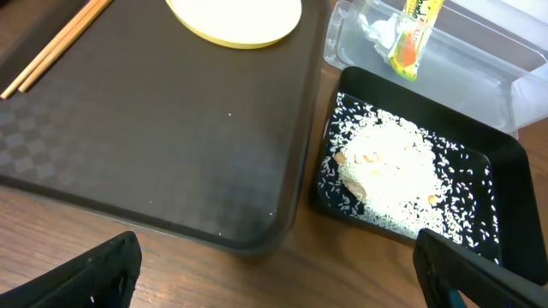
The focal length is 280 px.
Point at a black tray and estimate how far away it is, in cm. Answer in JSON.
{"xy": [155, 133], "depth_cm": 27.8}
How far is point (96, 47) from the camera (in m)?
0.298
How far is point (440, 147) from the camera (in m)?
0.373
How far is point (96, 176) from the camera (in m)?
0.248
